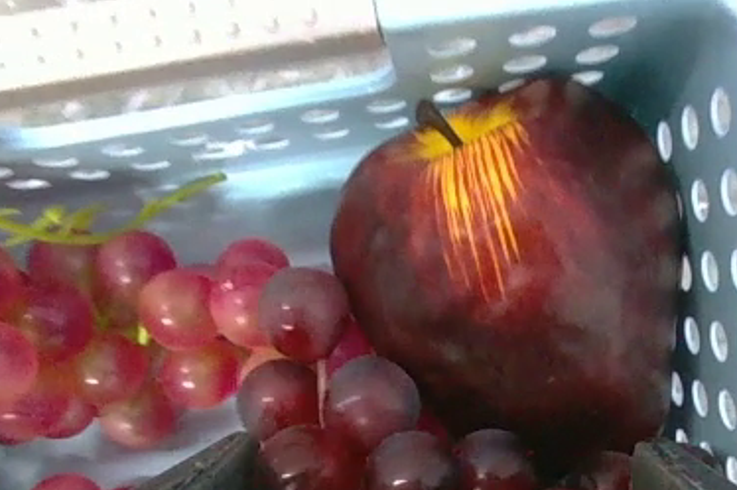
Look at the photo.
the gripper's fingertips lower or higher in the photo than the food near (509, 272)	Lower.
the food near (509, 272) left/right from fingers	Right: 0.9 cm.
